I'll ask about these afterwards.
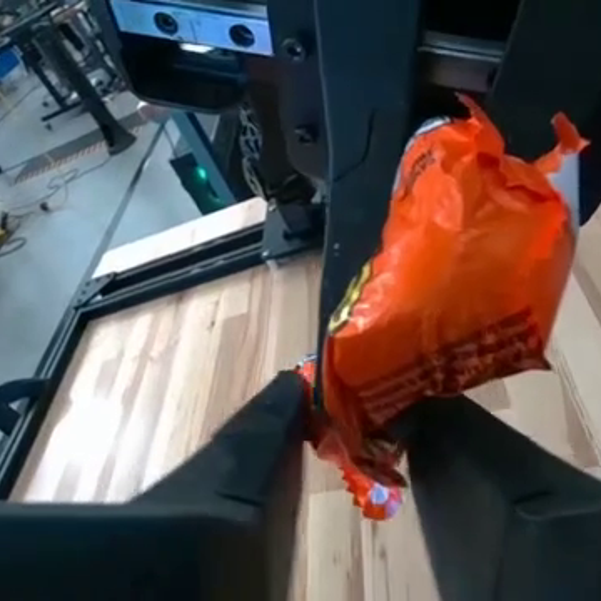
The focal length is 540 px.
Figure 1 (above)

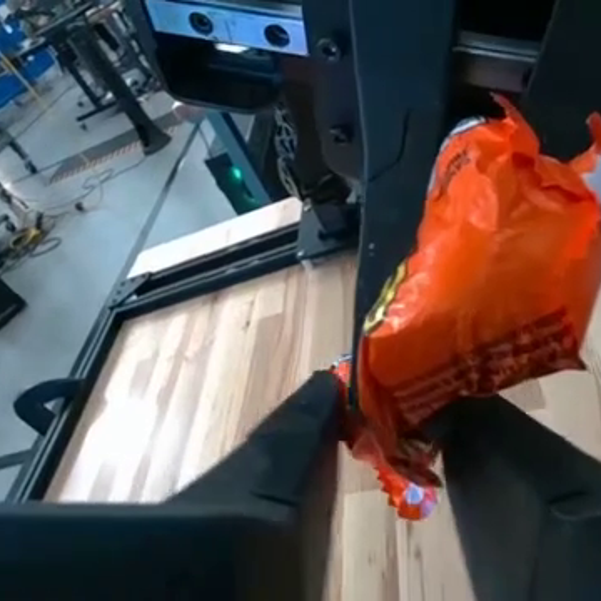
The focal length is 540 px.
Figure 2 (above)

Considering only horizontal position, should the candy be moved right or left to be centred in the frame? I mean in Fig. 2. left
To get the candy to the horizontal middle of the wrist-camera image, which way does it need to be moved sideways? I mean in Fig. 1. left
